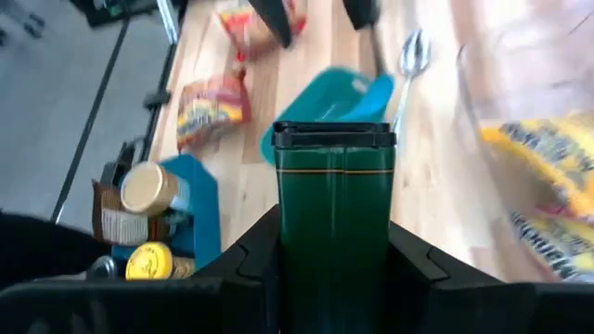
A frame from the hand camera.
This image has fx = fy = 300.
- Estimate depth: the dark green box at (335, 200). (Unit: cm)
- 7.1 cm.
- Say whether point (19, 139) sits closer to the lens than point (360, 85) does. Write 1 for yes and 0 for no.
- 0
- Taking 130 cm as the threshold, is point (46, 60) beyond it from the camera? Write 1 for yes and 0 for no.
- 1
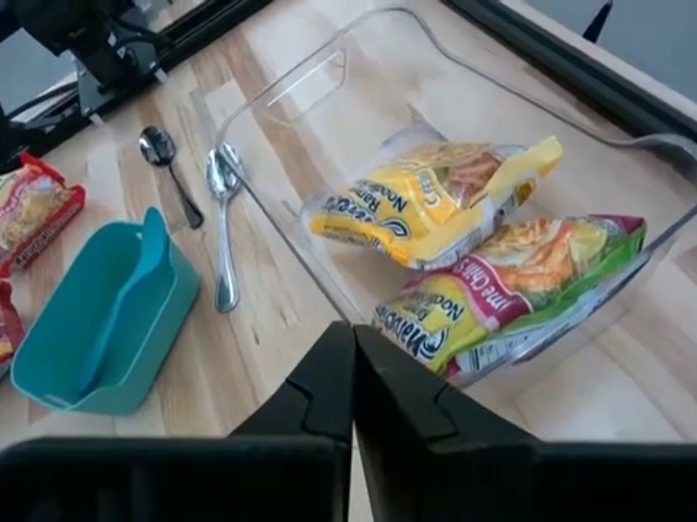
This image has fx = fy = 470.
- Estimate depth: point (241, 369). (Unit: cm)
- 35.3 cm.
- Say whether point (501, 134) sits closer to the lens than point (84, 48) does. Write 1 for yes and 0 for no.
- 1
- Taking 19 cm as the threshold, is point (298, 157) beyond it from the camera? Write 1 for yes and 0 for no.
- 1
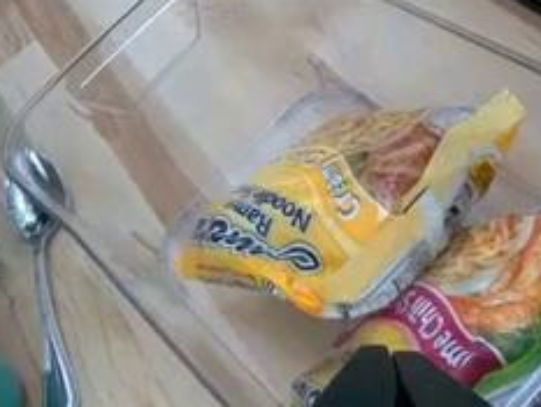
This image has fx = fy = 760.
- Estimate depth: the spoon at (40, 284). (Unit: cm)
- 43.9 cm.
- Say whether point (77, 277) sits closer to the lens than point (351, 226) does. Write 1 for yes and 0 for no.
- 0
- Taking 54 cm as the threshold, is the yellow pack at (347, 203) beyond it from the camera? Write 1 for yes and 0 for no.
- 0
